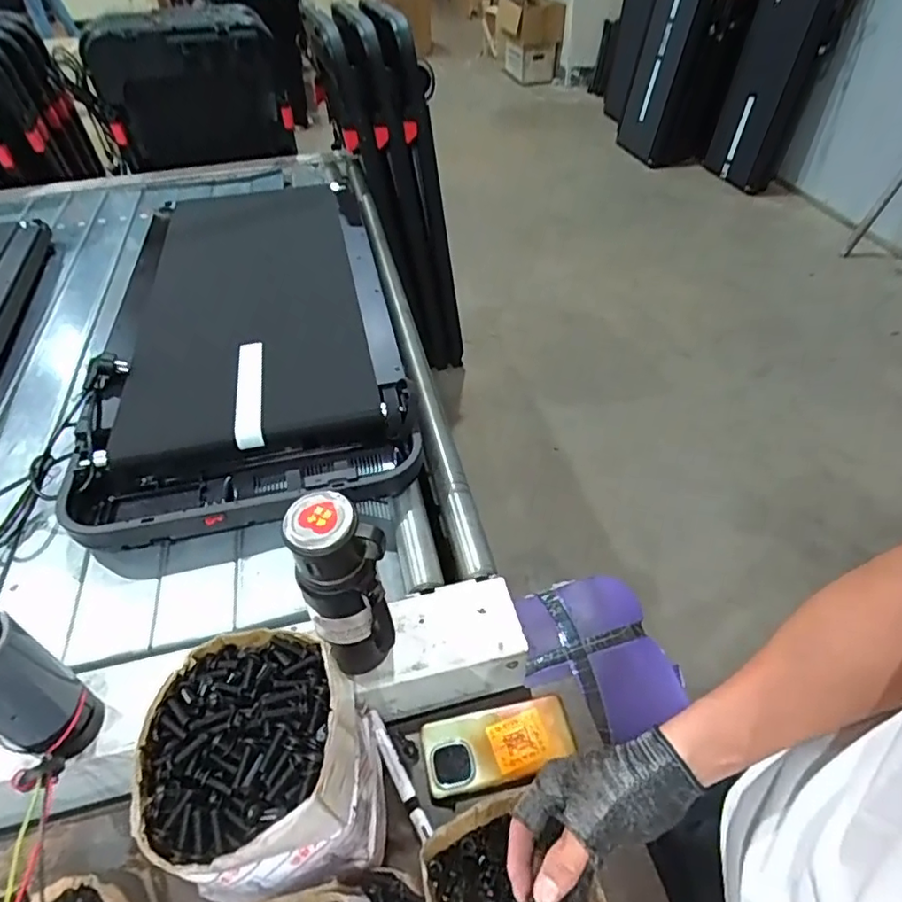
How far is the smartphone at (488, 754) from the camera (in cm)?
64.5
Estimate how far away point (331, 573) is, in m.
0.536
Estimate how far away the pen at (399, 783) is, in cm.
62.1
